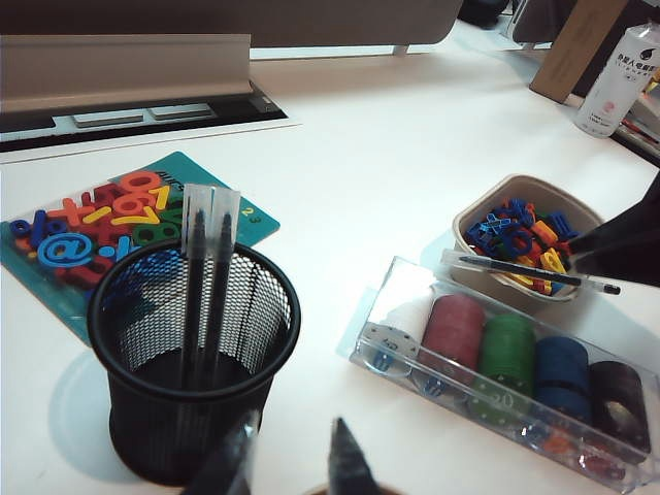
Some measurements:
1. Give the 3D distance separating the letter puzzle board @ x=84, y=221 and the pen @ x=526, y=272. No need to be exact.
About 33 centimetres, straight-line.
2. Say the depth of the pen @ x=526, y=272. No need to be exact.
That's 36 centimetres.
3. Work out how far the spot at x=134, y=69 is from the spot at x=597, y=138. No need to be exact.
69 centimetres
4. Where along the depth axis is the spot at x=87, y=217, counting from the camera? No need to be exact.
It's 34 centimetres away.
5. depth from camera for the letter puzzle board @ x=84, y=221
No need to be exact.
I'd estimate 34 centimetres.
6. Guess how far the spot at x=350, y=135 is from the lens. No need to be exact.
Around 56 centimetres.
